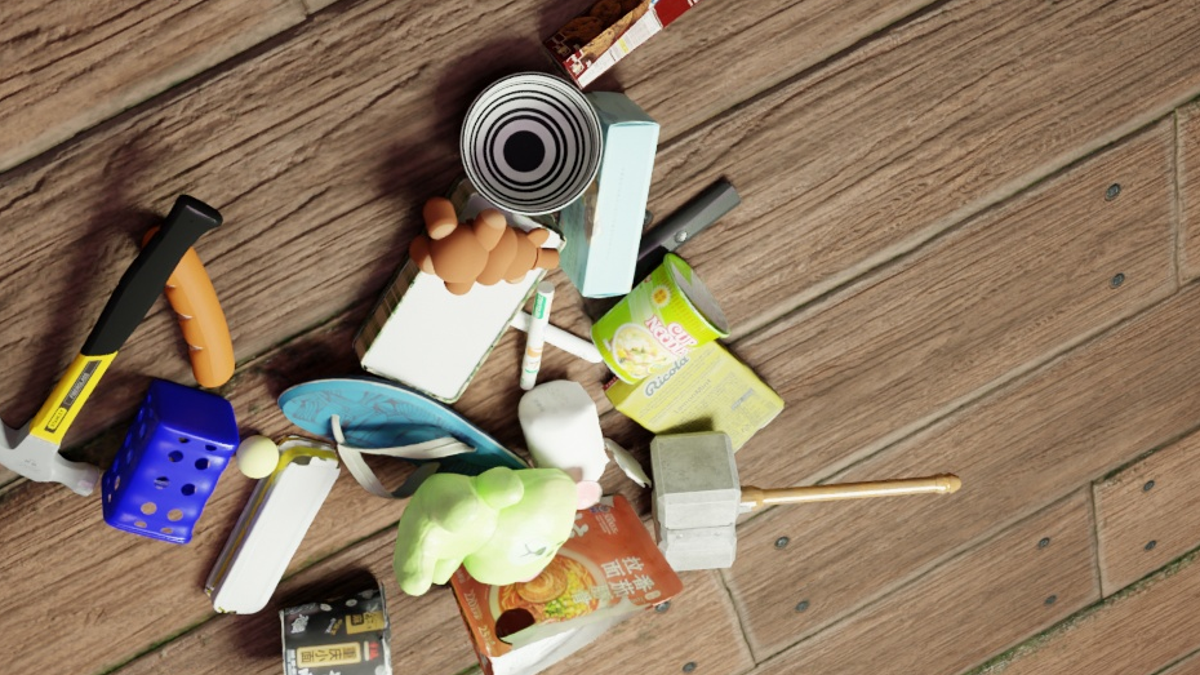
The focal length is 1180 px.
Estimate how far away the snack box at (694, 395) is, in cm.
125.5
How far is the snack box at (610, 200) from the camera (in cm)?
107.4
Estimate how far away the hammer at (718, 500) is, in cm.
125.4
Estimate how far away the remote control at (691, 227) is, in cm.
115.8
